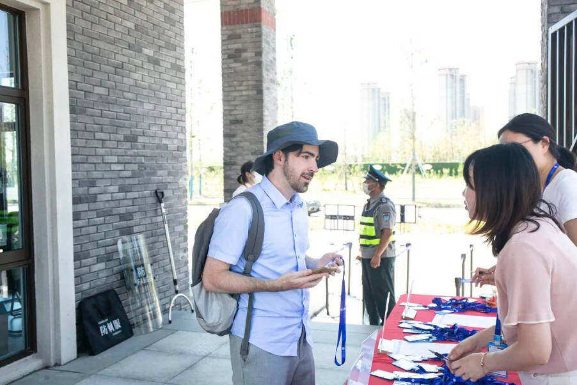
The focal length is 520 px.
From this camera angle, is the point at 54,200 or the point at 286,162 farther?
the point at 54,200

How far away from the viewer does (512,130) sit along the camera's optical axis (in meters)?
2.93

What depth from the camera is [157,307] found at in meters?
5.95

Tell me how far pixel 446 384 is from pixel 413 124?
2162 cm

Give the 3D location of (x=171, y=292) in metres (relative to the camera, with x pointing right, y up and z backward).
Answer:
(-1.45, -1.24, -6.45)

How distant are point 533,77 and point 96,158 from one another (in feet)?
195

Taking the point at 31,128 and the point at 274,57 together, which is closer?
the point at 31,128

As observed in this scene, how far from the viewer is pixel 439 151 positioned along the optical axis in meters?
46.6

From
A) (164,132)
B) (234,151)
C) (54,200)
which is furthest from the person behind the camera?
(234,151)

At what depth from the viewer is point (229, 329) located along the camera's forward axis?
235cm

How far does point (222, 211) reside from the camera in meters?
2.31

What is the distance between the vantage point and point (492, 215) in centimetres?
164

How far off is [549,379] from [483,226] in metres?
0.52

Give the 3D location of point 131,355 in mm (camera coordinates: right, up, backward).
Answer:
(-1507, -1562, -4996)

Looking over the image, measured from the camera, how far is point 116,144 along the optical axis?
5445mm

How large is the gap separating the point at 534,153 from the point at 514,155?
4.63 feet

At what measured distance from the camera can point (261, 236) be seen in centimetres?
231

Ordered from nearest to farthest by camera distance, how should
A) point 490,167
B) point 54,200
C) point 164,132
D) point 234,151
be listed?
point 490,167
point 54,200
point 164,132
point 234,151

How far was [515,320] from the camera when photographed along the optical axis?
5.01 feet

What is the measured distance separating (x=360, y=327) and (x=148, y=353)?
7.44ft

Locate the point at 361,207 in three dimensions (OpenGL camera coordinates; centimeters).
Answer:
(297, -61, -2130)

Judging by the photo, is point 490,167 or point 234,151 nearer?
point 490,167

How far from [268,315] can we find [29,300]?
3.28 metres
